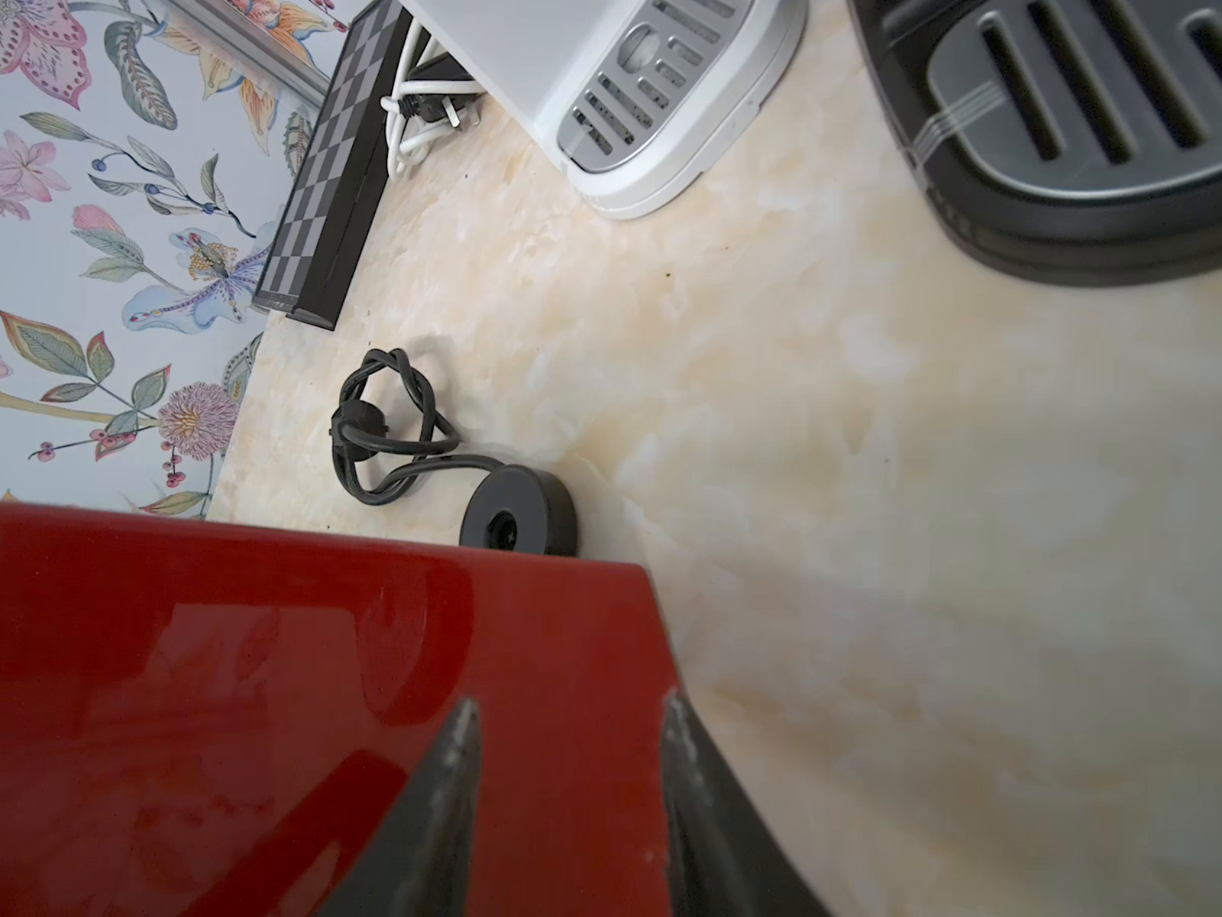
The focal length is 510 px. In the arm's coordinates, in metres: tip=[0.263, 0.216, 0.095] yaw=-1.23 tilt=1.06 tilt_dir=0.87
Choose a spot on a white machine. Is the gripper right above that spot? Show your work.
White machine: at (634, 84)
Where the gripper would land: (762, 709)
Offset right in the image: about -0.010 m
Offset up in the image: about 0.232 m
Image right, in the arm's axes = (cos(yaw), sin(yaw)) = (cos(-1.23), sin(-1.23)) = (0.334, -0.942)
Image up, in the arm's axes = (-sin(yaw), cos(yaw)) = (0.942, 0.334)
Move = offset right * image right + offset up * image up = -0.010 * (0.334, -0.942) + 0.232 * (0.942, 0.334) = (0.215, 0.087) m
Goal = tip + move = (0.263, 0.216) + (0.215, 0.087) = (0.478, 0.303) m
Distance to move = sqrt(0.215^2 + 0.087^2) = 0.232 m
Lined up (within 0.02 m)? 0.232 >= 0.02, so no
